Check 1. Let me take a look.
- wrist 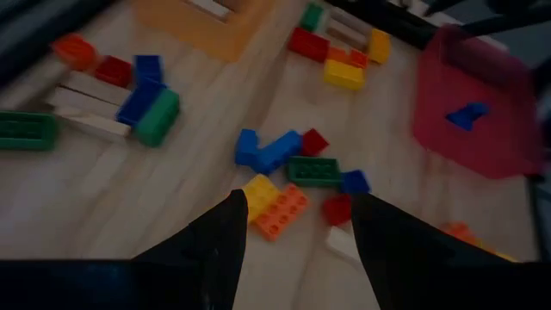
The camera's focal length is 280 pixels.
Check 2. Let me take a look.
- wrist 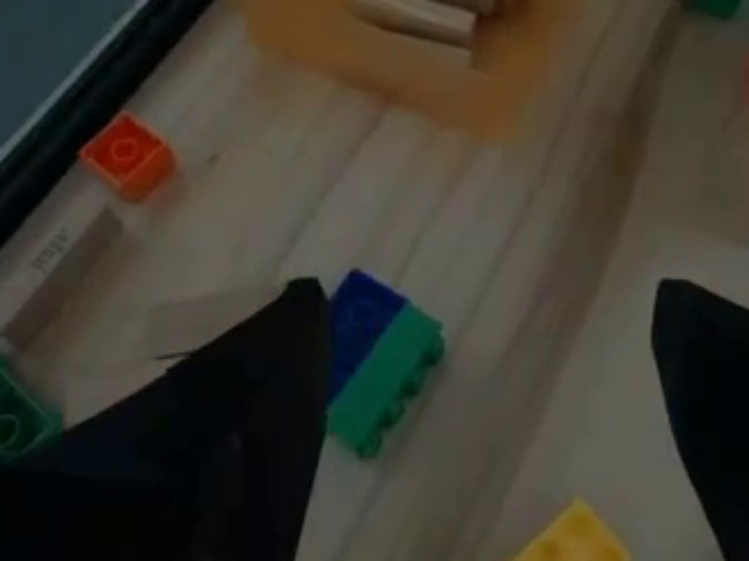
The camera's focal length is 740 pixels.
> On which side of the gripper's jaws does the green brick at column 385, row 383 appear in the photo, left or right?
Left.
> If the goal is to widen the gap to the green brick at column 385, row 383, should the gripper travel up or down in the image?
Up.
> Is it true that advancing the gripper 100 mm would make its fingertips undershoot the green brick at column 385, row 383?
Yep.
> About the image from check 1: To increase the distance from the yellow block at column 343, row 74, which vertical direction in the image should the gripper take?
Down.
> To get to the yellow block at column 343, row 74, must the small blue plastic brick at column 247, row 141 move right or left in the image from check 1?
Right.
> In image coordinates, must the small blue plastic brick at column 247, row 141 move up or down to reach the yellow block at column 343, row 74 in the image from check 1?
Up.
